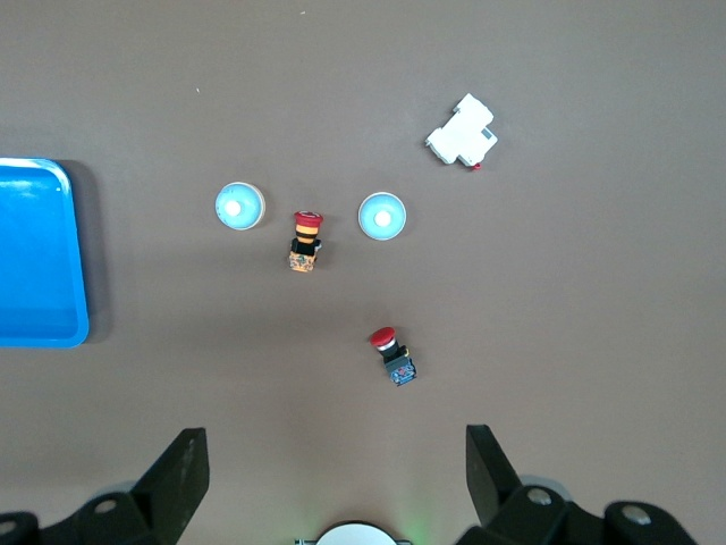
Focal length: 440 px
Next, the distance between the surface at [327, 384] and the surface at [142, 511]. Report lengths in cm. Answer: ~55.6 cm
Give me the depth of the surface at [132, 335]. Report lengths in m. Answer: It's about 0.649 m away.
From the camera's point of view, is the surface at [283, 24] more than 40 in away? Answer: No.
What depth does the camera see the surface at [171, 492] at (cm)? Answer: Depth: 12.1 cm.
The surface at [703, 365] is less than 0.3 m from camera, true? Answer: No.
